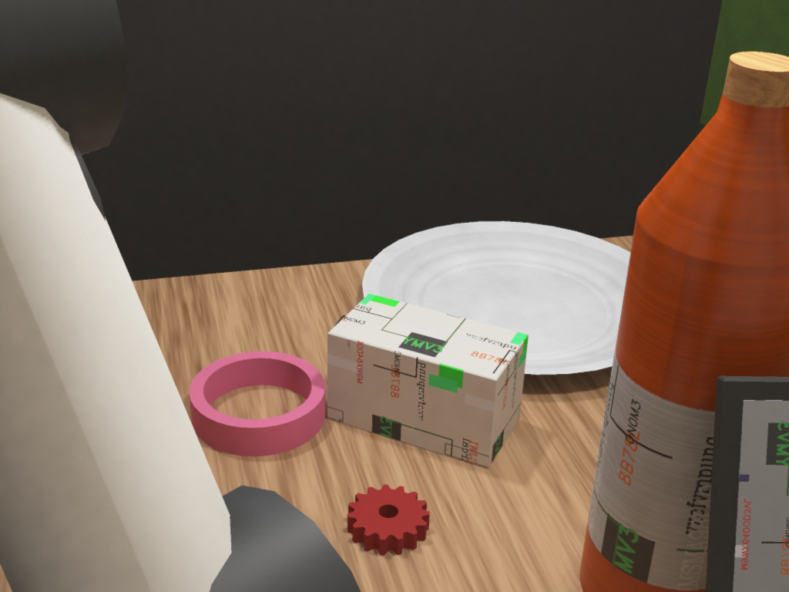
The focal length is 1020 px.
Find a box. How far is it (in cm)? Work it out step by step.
Position in the image: (426, 378)
Opposite edges: (327, 354), (520, 404)
Span in pixels = √((520 - 327)² + (404 - 354)²) = 199 px
Real span ≈ 13.9 cm
Distance = focal length × real span / span in pixels = 1020 × 13.9 / 199 = 71.2 cm
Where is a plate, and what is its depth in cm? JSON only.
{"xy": [515, 286], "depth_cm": 90.4}
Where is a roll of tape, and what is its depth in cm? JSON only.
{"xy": [257, 431], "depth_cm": 68.1}
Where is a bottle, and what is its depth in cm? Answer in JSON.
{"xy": [693, 334], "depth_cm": 47.0}
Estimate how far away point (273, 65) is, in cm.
113.4
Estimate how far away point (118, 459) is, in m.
0.27
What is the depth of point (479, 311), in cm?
86.4
